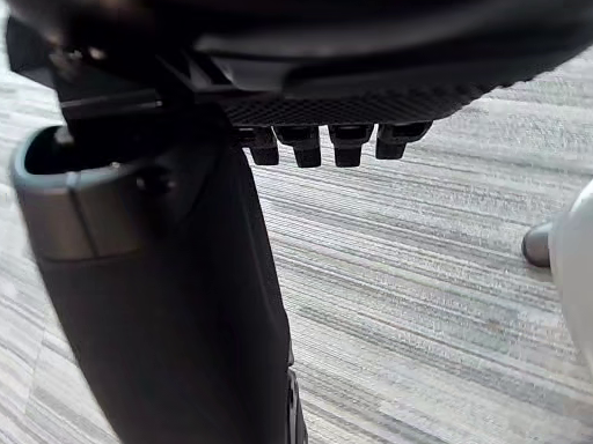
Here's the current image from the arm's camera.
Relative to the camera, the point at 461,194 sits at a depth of 20 in.
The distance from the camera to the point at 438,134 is 21 in.
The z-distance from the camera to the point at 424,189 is 21 in.
